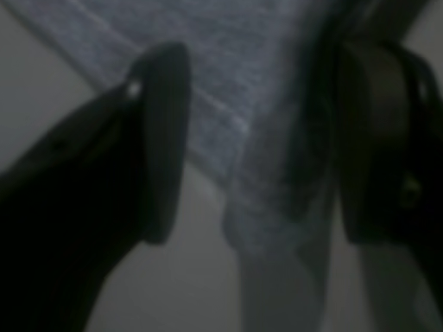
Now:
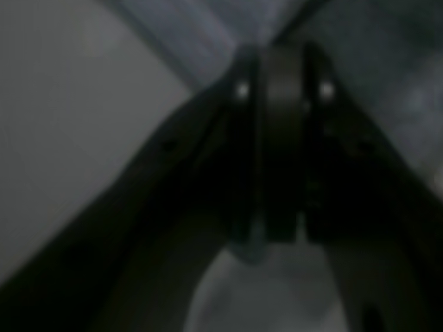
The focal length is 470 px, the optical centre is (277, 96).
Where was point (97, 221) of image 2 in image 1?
on the gripper
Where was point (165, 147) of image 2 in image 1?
on the gripper
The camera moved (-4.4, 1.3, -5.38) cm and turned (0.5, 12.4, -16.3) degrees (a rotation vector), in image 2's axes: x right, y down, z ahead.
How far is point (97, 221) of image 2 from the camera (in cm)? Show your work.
Same point in image 1: it moves with the camera, so can't triangulate
Depth ~ 6.6 cm
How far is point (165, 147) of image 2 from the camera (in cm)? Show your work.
Same point in image 1: it moves with the camera, so can't triangulate
Depth ~ 8.2 cm
